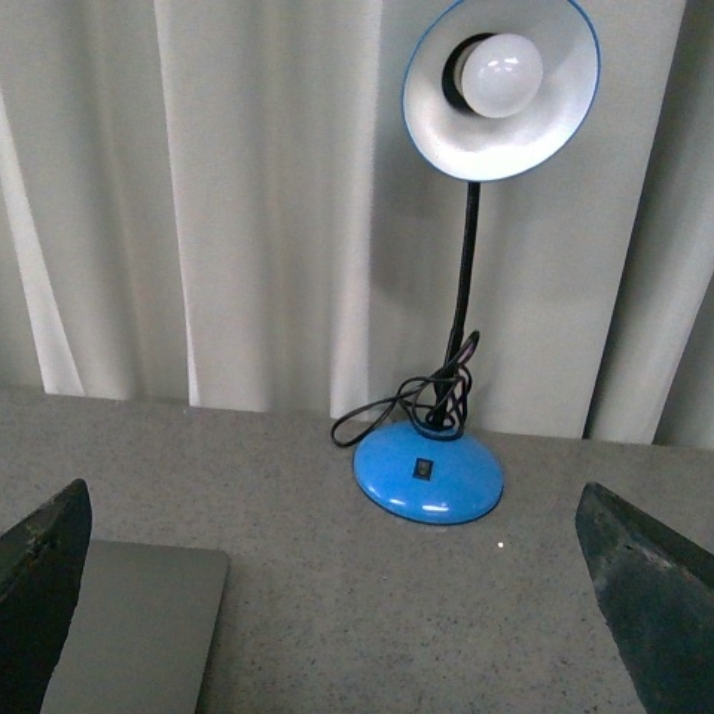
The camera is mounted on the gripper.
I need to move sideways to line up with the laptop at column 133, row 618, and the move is 4 inches left.
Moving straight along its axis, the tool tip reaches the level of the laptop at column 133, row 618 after 8 inches.
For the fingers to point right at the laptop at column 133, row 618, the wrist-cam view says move down.
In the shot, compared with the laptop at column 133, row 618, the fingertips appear higher.
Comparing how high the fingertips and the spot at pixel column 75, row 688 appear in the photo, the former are higher.
